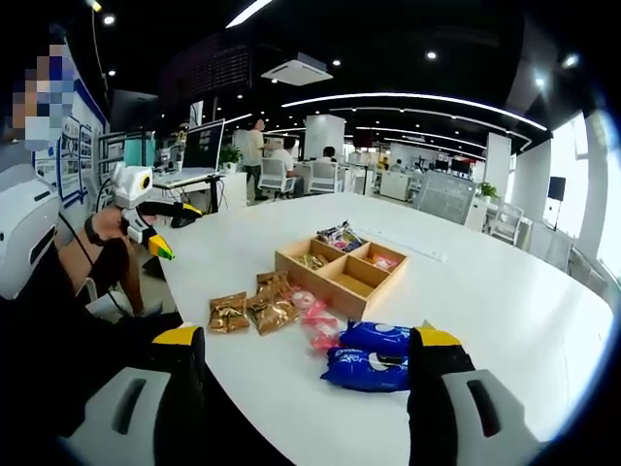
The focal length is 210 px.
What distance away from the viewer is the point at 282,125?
531.6cm

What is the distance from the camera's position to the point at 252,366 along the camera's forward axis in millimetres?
206

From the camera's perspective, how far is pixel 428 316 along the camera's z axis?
11.54 inches

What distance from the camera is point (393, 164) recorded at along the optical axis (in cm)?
521.0

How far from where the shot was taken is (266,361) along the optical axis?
0.711 feet

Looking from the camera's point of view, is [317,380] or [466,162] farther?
[466,162]

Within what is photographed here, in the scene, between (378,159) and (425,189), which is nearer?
(425,189)

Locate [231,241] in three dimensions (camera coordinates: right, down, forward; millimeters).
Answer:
(-202, 12, 526)

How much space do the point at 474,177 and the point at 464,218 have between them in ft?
16.57

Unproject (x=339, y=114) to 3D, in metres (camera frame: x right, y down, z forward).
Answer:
(0.990, -3.729, 5.357)

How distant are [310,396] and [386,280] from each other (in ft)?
0.73

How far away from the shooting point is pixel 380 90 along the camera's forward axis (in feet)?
10.58

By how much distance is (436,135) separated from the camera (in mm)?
4700

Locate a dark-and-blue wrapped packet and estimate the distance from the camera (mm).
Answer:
(338,233), 453 mm

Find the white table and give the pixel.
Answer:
[486,291]

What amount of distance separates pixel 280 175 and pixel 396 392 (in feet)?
11.03

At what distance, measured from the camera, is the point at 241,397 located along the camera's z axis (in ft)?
0.54

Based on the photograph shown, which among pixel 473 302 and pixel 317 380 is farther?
pixel 473 302

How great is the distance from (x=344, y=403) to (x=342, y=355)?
6.0 centimetres
